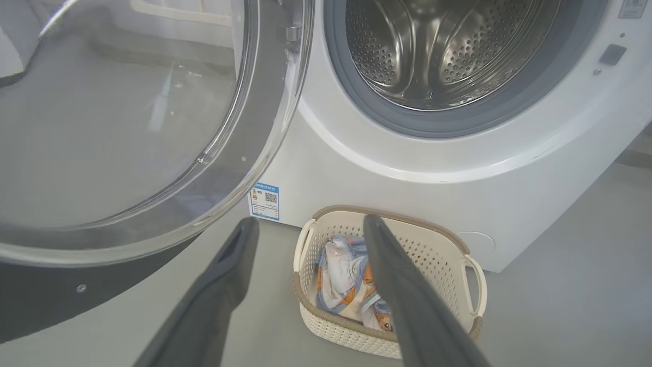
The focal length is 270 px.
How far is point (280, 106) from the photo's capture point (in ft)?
0.796

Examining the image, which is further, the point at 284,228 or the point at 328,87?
the point at 284,228

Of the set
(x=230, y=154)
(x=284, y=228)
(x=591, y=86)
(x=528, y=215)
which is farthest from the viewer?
(x=284, y=228)

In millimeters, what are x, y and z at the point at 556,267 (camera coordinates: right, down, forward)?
(552, 202, 643)

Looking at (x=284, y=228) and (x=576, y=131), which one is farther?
(x=284, y=228)

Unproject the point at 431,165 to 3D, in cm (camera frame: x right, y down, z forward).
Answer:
(18.0, -3.0, 46.2)

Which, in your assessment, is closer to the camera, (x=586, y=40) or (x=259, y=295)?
(x=586, y=40)

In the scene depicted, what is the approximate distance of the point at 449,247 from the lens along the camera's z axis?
49.7cm

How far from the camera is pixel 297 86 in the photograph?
238mm

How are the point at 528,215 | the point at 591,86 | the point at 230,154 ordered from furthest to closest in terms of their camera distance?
the point at 528,215 > the point at 591,86 > the point at 230,154

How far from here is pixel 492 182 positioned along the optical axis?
0.440m

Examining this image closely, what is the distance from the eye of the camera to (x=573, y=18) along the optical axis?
0.297 m

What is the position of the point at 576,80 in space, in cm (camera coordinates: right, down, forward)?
(32.4, -13.3, 33.8)

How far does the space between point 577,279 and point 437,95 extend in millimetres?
583

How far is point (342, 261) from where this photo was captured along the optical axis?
48.9 cm

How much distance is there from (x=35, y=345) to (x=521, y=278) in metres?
0.944

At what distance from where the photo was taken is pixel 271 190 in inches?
21.71

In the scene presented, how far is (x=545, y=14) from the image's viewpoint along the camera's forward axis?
333 mm

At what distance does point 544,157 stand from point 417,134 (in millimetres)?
184

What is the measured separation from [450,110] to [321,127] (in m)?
0.206

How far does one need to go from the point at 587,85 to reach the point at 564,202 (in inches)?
7.77

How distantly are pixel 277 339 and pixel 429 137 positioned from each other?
427mm

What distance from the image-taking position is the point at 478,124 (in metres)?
0.396
